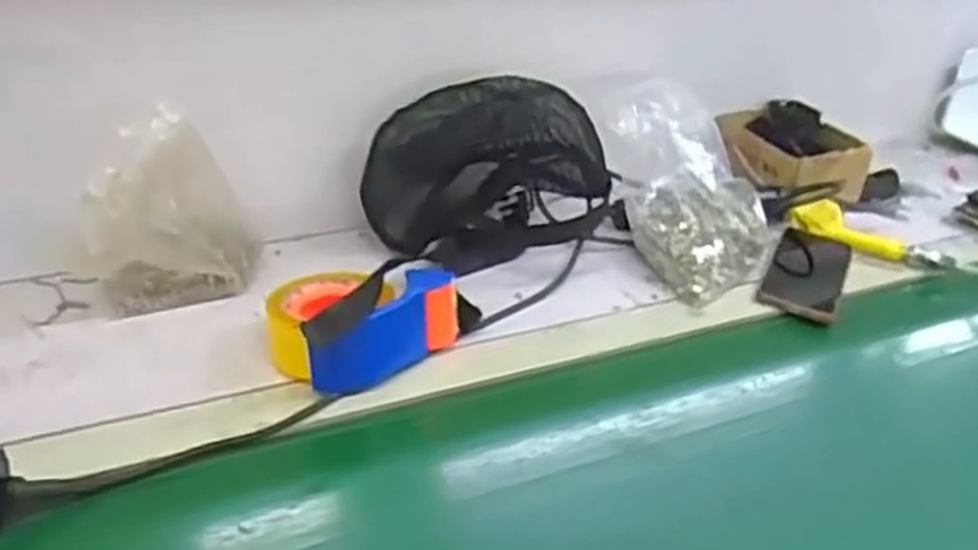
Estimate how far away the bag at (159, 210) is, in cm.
77.8
